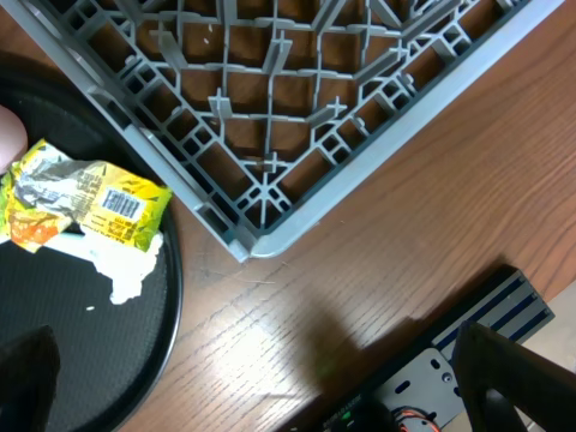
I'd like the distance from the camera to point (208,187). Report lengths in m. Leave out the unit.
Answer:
0.32
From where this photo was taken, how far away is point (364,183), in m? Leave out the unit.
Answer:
0.35
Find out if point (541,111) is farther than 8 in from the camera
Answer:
yes
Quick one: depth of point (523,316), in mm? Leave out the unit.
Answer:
366
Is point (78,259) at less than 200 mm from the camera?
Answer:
no
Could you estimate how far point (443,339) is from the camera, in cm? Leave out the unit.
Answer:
36
